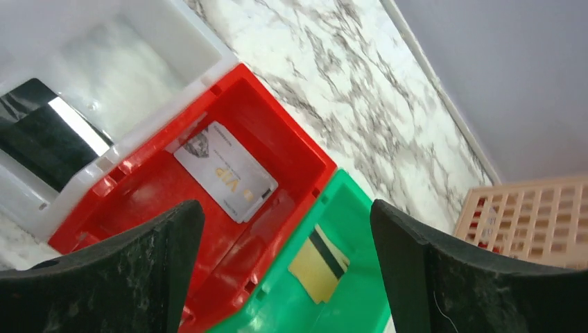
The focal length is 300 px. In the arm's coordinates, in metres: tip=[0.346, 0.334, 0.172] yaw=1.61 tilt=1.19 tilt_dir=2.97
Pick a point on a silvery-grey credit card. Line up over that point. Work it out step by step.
Silvery-grey credit card: pixel (213, 156)
Where the gripper would land: (215, 227)
Gap right in the image ≈ -0.007 m
Gap up in the image ≈ 0.066 m
Image right, in the arm's axes = (cos(yaw), sin(yaw)) = (cos(1.61), sin(1.61)) = (-0.039, 0.999)
Image up, in the arm's axes = (-sin(yaw), cos(yaw)) = (-0.999, -0.039)
Move = gap right * image right + gap up * image up = -0.007 * (-0.039, 0.999) + 0.066 * (-0.999, -0.039) = (-0.066, -0.010) m
New position = tip + move = (0.346, 0.334) + (-0.066, -0.010) = (0.280, 0.324) m
Length of the move = sqrt((-0.066)^2 + (-0.010)^2) = 0.067 m
Lined up to begin with (within 0.02 m)? 0.067 >= 0.02, so no
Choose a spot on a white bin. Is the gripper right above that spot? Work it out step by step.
White bin: pixel (127, 55)
Where the gripper would land: (215, 227)
Gap right in the image ≈ -0.090 m
Gap up in the image ≈ 0.151 m
Image right, in the arm's axes = (cos(yaw), sin(yaw)) = (cos(1.61), sin(1.61)) = (-0.039, 0.999)
Image up, in the arm's axes = (-sin(yaw), cos(yaw)) = (-0.999, -0.039)
Move = gap right * image right + gap up * image up = -0.090 * (-0.039, 0.999) + 0.151 * (-0.999, -0.039) = (-0.147, -0.096) m
New position = tip + move = (0.346, 0.334) + (-0.147, -0.096) = (0.199, 0.238) m
Length of the move = sqrt((-0.147)^2 + (-0.096)^2) = 0.176 m
Lined up (within 0.02 m)? 0.176 >= 0.02, so no
